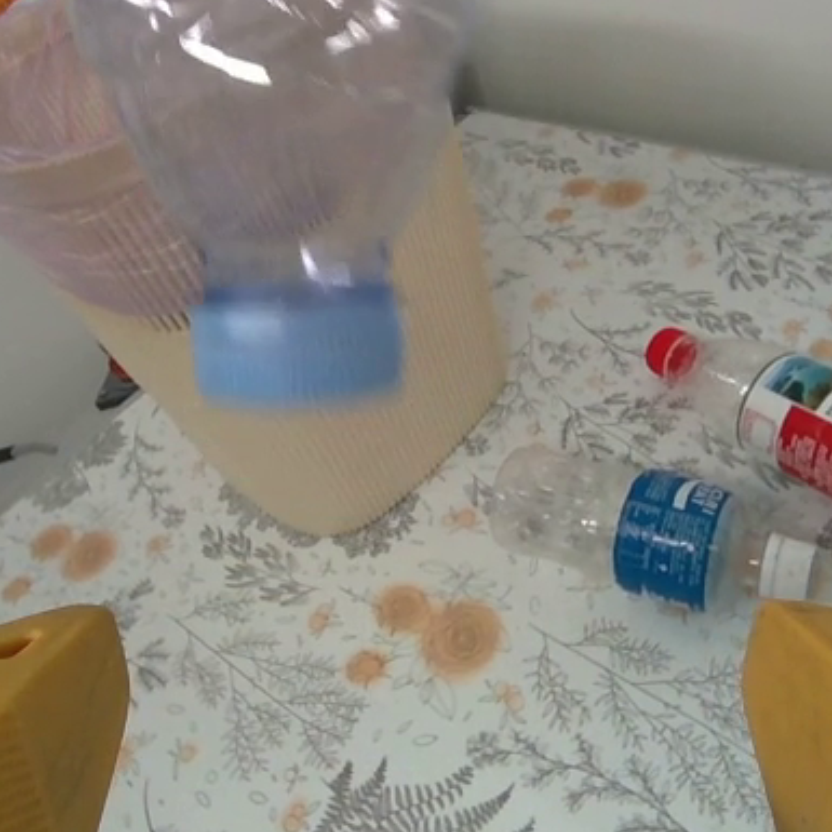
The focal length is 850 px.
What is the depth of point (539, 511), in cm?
48.6
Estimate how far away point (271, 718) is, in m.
0.466
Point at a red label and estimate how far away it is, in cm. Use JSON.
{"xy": [807, 424], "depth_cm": 43.1}
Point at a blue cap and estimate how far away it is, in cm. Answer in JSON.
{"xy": [294, 346], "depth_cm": 11.8}
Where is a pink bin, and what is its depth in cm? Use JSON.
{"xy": [7, 178], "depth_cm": 34.2}
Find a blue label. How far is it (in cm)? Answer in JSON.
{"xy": [664, 541], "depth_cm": 41.1}
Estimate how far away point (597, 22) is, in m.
0.773
